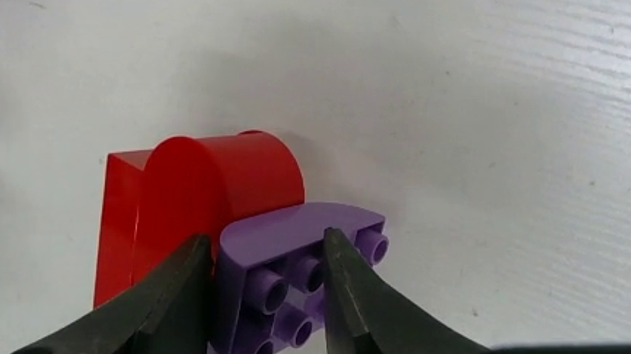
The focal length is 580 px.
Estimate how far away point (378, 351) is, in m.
0.073
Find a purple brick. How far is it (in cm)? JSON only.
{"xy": [271, 274], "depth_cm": 13.4}
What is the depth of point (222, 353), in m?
0.136
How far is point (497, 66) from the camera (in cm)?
19.2
